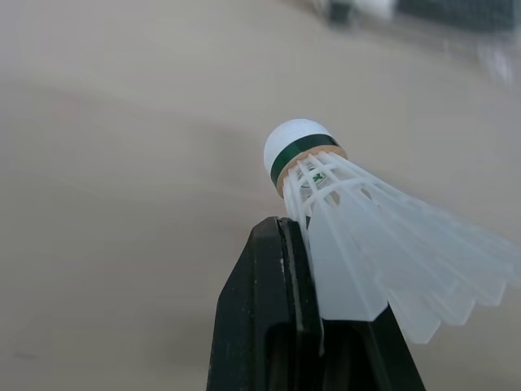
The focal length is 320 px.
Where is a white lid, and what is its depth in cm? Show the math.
Position in the image: (294, 129)
Edges: (264, 156), (317, 122)
Apparent size = √((317 - 264)² + (156 - 122)²) = 63 px
True size ≈ 2.2 cm
Depth = focal length × true size / apparent size = 320 × 2.2 / 63 = 11.2 cm
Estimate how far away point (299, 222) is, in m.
0.08
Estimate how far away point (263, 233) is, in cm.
7.4
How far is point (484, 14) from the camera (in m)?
0.23
